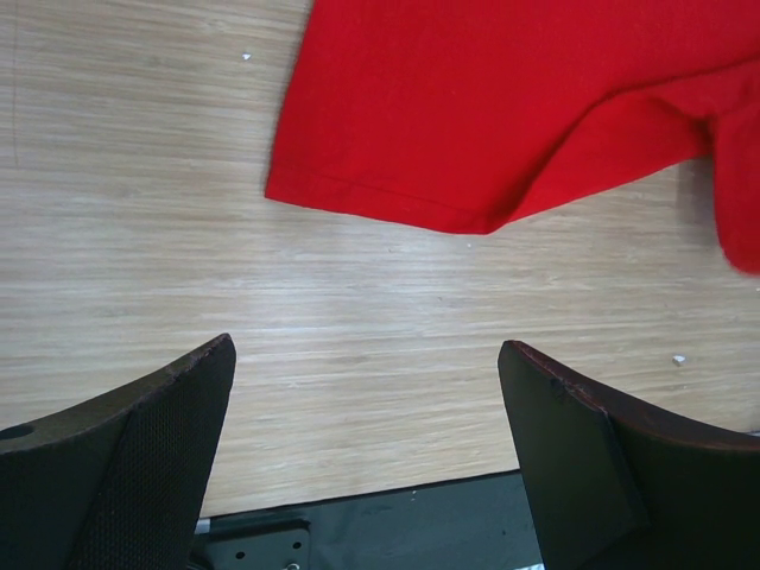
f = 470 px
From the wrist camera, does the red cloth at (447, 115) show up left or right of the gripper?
right

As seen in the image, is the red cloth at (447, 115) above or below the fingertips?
above

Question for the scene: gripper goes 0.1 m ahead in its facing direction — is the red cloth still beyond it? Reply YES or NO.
YES

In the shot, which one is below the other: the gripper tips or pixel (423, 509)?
pixel (423, 509)

